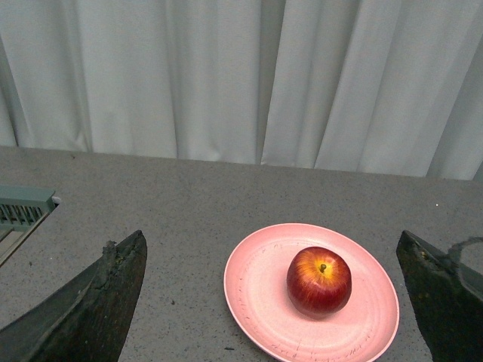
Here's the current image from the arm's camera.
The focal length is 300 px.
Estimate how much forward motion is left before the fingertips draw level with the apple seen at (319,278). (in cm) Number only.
16.7
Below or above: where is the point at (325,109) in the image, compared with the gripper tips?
above
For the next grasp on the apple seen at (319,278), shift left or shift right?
right
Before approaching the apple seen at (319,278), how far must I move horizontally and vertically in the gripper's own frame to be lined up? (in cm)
right: 8.1 and down: 19.9
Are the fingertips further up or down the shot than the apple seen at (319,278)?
up
